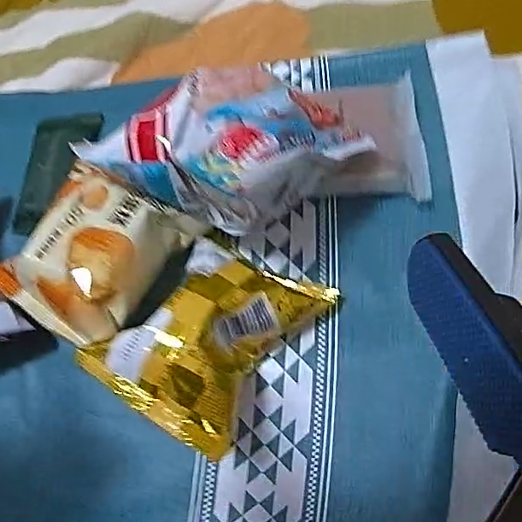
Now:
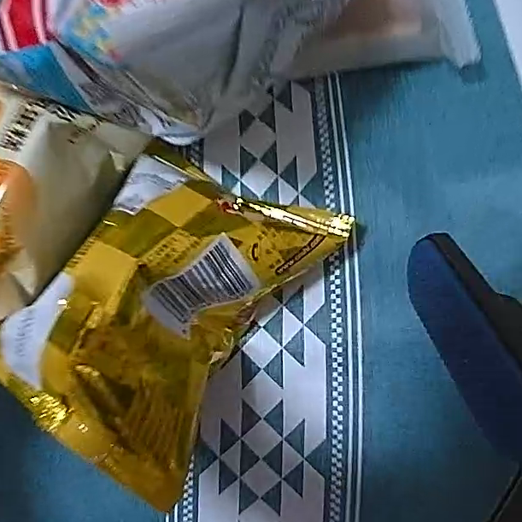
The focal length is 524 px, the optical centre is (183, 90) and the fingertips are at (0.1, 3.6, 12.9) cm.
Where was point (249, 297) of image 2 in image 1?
[269, 335]
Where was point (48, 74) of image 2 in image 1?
[159, 181]
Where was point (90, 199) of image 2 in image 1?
[164, 262]
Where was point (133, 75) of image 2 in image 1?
[229, 195]
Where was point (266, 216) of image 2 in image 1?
[283, 285]
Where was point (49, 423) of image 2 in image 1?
[138, 405]
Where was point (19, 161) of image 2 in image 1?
[125, 234]
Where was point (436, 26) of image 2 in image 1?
[406, 173]
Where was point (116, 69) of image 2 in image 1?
[220, 190]
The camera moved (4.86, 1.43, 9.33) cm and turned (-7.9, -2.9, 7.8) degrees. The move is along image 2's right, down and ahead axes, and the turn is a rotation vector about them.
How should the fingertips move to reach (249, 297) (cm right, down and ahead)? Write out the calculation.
In image 1: (269, 335)
Lens distortion: too large to triangulate
Estimated depth: about 15.4 cm
Right of the camera: about 2.1 cm
Down from the camera: about 6.5 cm
Offset = (right, down, depth) - fingertips = (2.1, 6.5, 15.4) - (0.1, 3.6, 12.9) = (2.0, 2.9, 2.5) cm
Between the fingers? no
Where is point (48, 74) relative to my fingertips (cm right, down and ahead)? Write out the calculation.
In image 1: (159, 181)
Lens distortion: small
Without the rotation = (159, 181) rotated by (7.9, 2.9, -7.8) degrees = (193, 109)
Parallax in x = 193 - 48 = 145 px
Pixels from centre = 193 - 183 = 10 px
Depth = (focal length * move right - pixels from centre * move ahead) / parallax = (524 * 4.86 - 10 * 9.33) / 145 = (2546.64 - 93.3) / 145 = 2453.34 / 145 = 16.9 cm
Right of the camera = (x - centre x) * depth / focal length = (48 - 183) * 16.9 / 524 = -4.4 cm
Down from the camera = (y - centre y) * depth / focal length = (74 - 90) * 16.9 / 524 = -0.5 cm
Offset = (right, down, depth) - fingertips = (-4.4, -0.5, 16.9) - (0.1, 3.6, 12.9) = (-4.5, -4.1, 4.0) cm
Between the fingers? no
